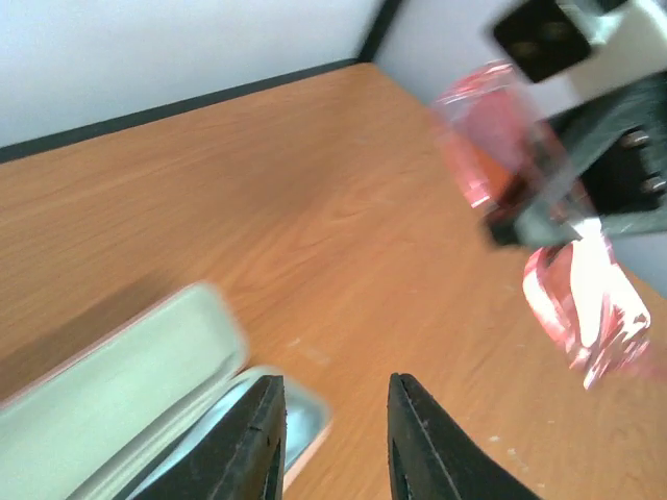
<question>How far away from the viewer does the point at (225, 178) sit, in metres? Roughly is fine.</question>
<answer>0.40</answer>
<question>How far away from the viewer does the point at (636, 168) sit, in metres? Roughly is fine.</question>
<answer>0.17</answer>
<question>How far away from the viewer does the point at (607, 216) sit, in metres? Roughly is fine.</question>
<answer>0.17</answer>
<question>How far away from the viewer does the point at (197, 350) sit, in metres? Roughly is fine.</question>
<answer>0.27</answer>
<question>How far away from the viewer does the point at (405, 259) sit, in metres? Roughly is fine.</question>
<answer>0.43</answer>
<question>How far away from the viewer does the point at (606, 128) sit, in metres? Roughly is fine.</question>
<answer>0.17</answer>
